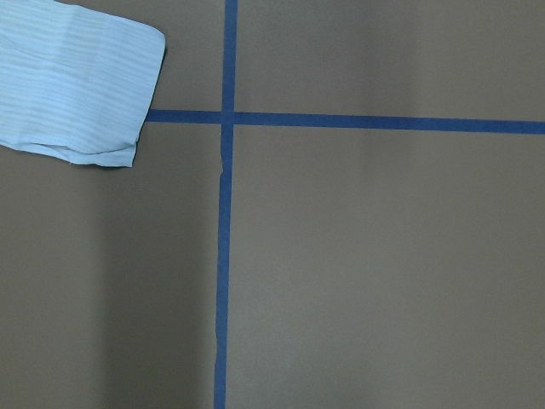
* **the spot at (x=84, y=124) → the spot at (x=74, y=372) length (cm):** 21.5
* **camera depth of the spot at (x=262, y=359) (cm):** 33.9
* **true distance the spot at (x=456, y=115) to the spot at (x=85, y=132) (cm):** 29.9
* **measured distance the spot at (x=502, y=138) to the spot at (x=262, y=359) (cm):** 27.1
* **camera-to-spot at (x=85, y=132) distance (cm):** 31.8
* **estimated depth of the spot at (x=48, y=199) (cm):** 32.8
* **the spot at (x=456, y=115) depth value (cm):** 31.7
